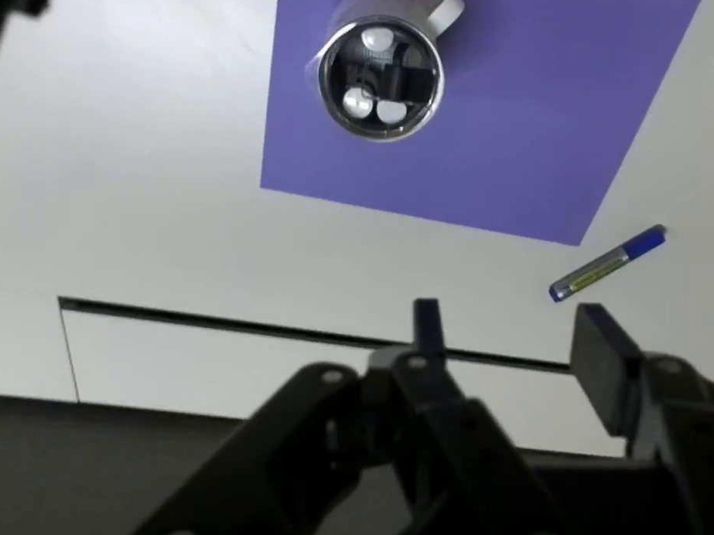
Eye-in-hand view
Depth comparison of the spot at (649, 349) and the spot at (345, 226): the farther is the spot at (649, 349).
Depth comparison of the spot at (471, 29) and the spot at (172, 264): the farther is the spot at (172, 264).
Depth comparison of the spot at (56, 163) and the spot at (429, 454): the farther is the spot at (56, 163).
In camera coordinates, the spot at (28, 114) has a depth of 51.3 cm.
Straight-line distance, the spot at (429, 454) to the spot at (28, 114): 53.4 cm.
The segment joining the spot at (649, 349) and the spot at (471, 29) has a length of 45.1 cm.
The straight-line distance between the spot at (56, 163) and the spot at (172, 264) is 13.8 cm.
